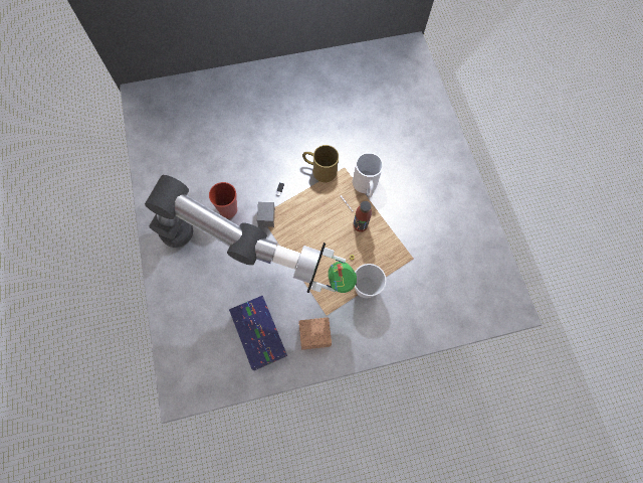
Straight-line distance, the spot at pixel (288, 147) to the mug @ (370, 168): 0.9 ft.
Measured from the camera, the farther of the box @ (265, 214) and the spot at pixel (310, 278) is the box @ (265, 214).
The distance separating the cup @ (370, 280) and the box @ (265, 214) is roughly 1.2 ft.
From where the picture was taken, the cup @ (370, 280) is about 4.4 ft away.
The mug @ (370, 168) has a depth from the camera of 4.8 ft.
